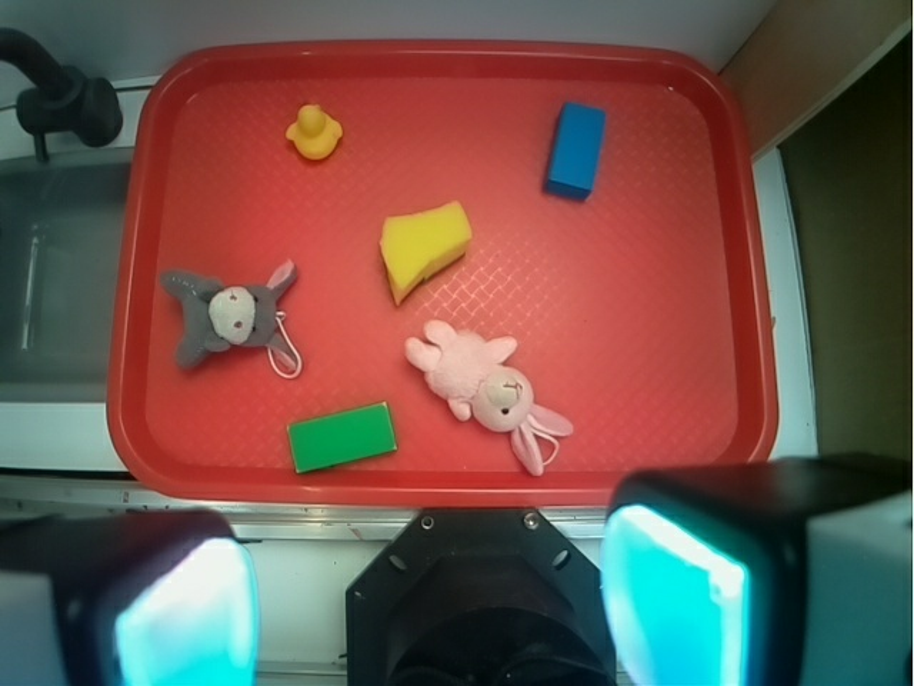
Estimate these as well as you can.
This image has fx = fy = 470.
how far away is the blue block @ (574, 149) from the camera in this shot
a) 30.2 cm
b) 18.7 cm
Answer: a) 30.2 cm
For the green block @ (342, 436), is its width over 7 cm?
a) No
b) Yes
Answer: a) No
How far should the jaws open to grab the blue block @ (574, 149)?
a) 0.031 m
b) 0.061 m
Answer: a) 0.031 m
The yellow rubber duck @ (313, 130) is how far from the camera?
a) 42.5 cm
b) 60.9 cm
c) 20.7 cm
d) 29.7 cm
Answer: d) 29.7 cm
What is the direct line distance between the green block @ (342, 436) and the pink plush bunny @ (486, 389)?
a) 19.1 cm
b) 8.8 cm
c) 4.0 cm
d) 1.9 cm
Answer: b) 8.8 cm
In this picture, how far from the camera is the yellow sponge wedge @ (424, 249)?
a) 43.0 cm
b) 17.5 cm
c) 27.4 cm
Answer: c) 27.4 cm
